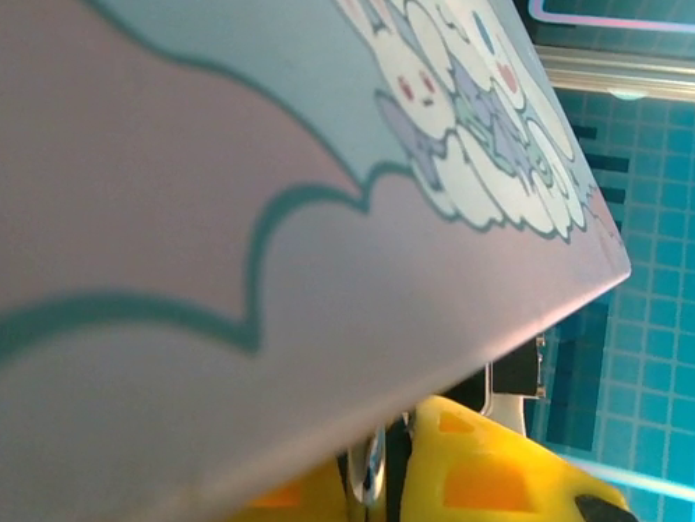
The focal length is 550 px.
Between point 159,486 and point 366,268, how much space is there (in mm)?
33

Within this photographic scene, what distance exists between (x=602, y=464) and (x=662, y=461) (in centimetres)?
6.6

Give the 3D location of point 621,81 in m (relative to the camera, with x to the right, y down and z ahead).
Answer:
(0.368, -0.241, 0.700)

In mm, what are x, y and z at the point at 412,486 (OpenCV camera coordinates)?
(8, 26, 65)

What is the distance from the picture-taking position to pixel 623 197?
2.251 ft

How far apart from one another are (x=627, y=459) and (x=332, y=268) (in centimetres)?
69.0

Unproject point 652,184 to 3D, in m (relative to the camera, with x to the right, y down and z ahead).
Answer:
(0.394, -0.098, 0.681)

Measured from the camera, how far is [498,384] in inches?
7.75

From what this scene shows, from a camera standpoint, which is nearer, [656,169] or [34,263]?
[34,263]

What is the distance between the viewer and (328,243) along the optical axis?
0.202 ft

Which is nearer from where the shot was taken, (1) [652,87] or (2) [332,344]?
(2) [332,344]

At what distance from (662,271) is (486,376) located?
0.576 m

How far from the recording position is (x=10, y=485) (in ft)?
0.111

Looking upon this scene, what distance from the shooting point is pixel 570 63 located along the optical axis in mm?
712

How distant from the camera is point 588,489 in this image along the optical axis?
63mm

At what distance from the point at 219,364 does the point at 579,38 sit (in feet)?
2.529

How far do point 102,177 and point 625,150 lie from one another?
77.3 cm

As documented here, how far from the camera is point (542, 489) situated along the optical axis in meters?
0.063

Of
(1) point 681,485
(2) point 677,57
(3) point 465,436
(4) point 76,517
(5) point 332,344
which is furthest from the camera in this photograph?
(2) point 677,57

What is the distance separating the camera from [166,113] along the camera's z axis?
1.97 inches

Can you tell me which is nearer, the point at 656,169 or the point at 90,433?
the point at 90,433

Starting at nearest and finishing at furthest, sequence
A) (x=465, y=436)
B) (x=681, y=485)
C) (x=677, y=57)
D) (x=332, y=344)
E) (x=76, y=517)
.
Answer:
(x=76, y=517), (x=332, y=344), (x=465, y=436), (x=681, y=485), (x=677, y=57)

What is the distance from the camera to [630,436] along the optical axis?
629 millimetres
